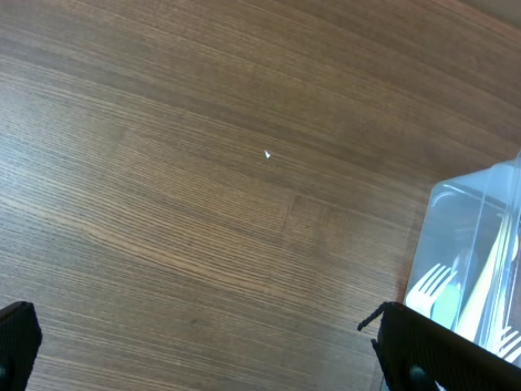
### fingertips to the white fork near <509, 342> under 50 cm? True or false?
True.

